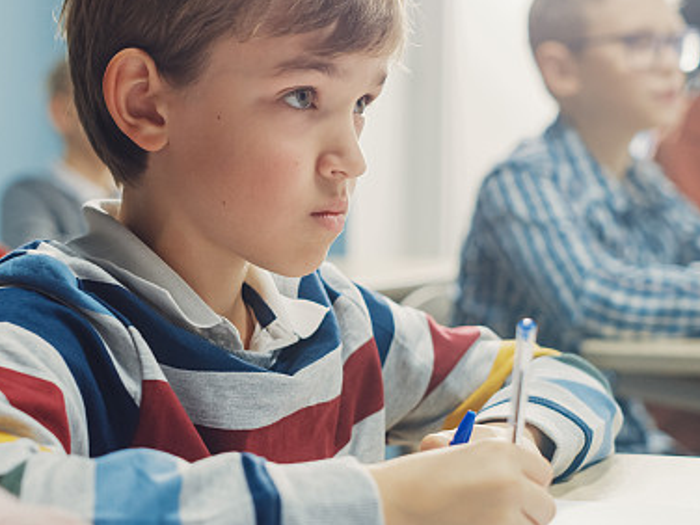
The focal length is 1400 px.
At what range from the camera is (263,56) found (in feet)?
3.36

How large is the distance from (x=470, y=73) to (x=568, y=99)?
7.60 ft

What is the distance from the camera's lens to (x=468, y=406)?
1.22 metres

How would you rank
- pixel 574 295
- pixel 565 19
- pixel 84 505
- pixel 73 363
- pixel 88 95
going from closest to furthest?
pixel 84 505 → pixel 73 363 → pixel 88 95 → pixel 574 295 → pixel 565 19

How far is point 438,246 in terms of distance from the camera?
186 inches

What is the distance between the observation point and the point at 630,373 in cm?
214

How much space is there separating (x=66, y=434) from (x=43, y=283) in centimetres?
12

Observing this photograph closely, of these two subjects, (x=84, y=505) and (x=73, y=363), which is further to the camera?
(x=73, y=363)

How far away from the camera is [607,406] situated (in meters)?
1.12

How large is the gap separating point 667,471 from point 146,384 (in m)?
0.39

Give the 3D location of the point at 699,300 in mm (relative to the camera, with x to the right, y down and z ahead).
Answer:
(519, 58, 2124)

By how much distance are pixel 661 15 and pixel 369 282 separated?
28.6 inches

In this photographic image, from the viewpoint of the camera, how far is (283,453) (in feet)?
3.41

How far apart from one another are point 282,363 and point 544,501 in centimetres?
32

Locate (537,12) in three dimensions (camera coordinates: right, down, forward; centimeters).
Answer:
(33, -44, 250)

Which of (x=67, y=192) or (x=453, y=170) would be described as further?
(x=453, y=170)

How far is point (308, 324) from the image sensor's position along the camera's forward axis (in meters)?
1.10

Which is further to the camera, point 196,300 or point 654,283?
point 654,283

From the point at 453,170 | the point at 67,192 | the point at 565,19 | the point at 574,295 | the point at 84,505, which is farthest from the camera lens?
the point at 453,170

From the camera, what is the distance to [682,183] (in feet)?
9.62

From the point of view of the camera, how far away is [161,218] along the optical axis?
1091 mm

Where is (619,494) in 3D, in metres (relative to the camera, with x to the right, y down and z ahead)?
(0.18, 0.16, 0.97)

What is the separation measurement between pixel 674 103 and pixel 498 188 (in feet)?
1.72
